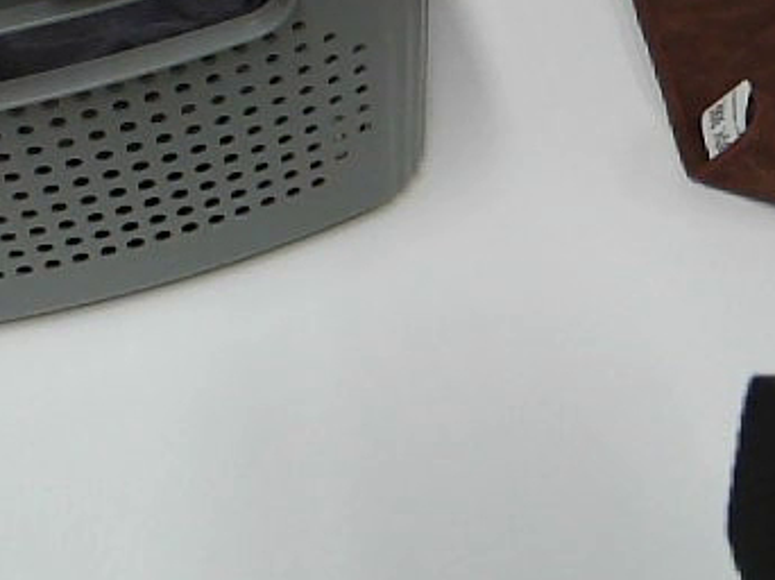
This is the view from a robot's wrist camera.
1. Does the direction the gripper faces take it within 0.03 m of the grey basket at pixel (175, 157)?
no
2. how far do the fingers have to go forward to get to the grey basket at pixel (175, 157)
Approx. 25.9 cm.
